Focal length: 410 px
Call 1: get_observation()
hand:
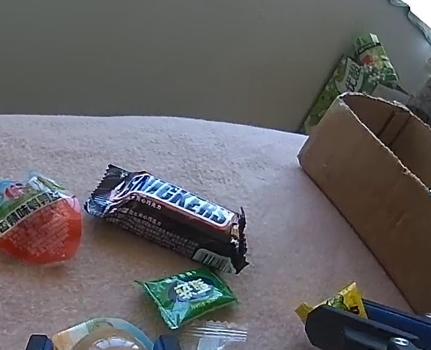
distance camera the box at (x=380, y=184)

25.2 cm

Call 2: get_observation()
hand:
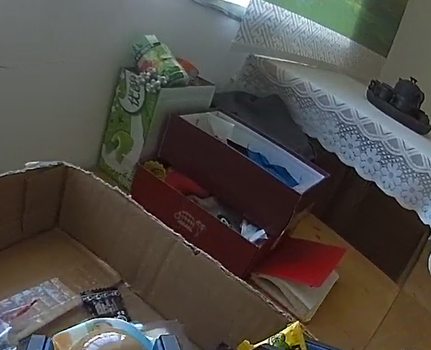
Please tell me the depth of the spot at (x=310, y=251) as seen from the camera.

83.4 cm

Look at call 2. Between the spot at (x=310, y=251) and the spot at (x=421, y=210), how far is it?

32.7 cm

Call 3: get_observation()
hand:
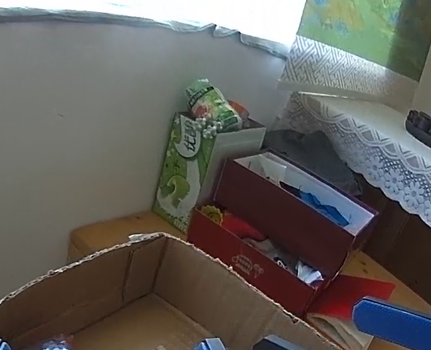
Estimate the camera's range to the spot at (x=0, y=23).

50.8 cm

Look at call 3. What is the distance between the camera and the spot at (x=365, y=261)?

105.7 cm

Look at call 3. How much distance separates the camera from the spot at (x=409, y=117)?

121.2 cm

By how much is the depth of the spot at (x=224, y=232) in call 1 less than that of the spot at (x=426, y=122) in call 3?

98.2 cm

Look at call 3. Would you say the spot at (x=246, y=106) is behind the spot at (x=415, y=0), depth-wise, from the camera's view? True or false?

False

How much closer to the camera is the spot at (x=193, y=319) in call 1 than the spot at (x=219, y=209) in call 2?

63.6 cm

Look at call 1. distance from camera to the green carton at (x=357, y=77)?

88.4 cm

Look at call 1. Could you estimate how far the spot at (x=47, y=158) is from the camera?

19.8 cm

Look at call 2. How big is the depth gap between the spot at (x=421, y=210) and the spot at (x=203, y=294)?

65.7 cm

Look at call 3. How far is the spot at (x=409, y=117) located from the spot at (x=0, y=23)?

115.6 cm

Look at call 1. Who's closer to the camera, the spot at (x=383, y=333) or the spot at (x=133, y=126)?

The spot at (x=383, y=333)

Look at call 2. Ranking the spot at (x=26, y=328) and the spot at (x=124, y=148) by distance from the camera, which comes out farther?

The spot at (x=124, y=148)

